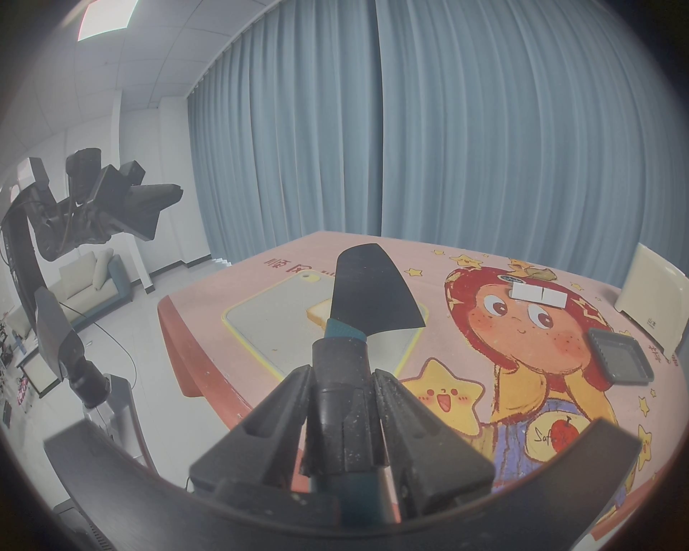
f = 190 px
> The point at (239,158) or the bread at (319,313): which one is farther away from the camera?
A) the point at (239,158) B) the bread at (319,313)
A)
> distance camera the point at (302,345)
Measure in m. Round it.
0.2m
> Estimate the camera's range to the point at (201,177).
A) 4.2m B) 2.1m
B)
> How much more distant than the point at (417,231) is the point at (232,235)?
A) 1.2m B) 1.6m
A)
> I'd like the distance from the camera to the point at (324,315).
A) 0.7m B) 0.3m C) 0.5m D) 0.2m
D)
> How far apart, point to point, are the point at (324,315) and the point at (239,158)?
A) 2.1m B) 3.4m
A)
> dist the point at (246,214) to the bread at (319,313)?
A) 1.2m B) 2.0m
B)
